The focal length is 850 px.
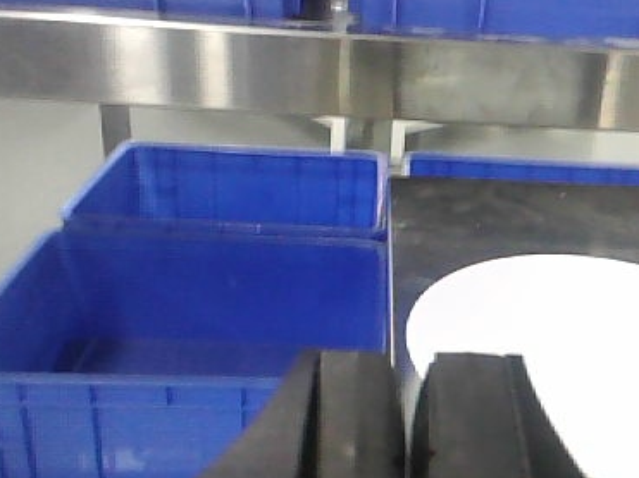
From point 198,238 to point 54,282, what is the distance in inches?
7.14

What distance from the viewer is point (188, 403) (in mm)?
805

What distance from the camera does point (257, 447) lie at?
3.68 inches

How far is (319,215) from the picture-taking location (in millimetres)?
1394

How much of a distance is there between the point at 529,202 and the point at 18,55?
36.1 centimetres

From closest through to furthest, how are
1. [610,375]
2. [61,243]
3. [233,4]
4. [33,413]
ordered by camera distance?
[610,375], [233,4], [33,413], [61,243]

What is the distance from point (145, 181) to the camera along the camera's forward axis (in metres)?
1.417

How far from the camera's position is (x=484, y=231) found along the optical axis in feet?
1.789

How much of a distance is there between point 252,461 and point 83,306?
43.17 inches

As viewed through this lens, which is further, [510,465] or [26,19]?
[26,19]

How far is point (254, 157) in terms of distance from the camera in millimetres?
1372

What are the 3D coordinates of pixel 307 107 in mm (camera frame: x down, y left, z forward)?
(-91, 9, 592)

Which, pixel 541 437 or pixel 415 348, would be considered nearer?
pixel 541 437

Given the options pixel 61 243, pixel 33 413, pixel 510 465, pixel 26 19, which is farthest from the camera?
pixel 61 243

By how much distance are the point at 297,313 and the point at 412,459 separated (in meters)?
1.034

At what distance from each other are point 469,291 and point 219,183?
0.992 meters

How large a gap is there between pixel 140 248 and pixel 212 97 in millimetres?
547

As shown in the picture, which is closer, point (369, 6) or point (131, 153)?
point (369, 6)

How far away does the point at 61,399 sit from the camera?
2.662 ft

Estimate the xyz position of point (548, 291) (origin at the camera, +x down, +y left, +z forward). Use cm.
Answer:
(2.9, -12.8, 47.1)

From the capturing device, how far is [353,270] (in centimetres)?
110.2

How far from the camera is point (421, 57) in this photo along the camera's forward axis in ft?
1.938

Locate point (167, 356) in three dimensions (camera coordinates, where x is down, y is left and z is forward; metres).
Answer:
(0.152, 0.195, 1.125)
